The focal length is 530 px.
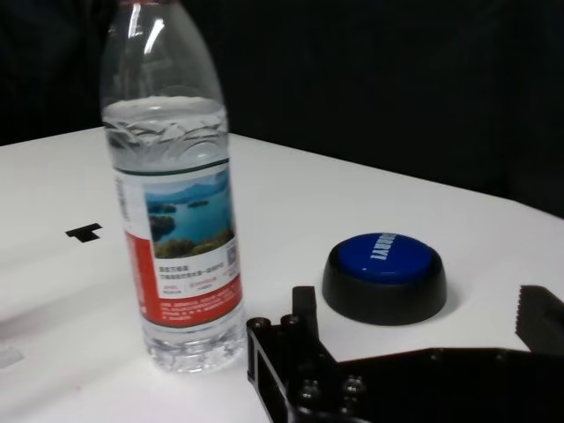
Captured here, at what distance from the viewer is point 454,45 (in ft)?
1.75

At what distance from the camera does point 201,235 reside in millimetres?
278

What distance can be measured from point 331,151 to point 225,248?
0.43m

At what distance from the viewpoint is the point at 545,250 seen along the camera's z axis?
445mm

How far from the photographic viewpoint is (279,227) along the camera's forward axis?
0.51 metres

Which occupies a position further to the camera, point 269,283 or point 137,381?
point 269,283

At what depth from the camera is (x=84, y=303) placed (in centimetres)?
39.0

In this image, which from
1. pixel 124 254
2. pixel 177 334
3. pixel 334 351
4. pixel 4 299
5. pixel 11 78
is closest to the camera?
pixel 177 334

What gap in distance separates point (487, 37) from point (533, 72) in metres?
0.06

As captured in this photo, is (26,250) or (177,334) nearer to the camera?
(177,334)

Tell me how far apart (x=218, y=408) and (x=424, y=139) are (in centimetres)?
41.2

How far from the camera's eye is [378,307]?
0.35 meters

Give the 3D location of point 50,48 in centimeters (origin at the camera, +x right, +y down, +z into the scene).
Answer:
(-39.6, -28.3, 89.1)

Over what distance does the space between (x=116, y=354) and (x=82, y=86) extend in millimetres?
707

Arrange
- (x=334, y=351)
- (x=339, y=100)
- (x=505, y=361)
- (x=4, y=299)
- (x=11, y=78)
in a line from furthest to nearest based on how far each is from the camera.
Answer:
(x=11, y=78)
(x=339, y=100)
(x=4, y=299)
(x=334, y=351)
(x=505, y=361)

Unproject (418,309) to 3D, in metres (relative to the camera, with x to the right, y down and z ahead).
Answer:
(0.084, 0.060, 0.352)

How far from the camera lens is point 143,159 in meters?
0.26

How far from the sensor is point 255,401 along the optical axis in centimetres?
28.8

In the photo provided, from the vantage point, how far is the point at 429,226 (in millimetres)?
496

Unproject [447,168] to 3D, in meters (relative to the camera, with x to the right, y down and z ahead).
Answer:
(0.175, -0.056, 0.597)

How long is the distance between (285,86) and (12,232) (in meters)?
0.37

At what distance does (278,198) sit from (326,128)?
160mm

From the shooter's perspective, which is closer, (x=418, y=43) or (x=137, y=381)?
(x=137, y=381)
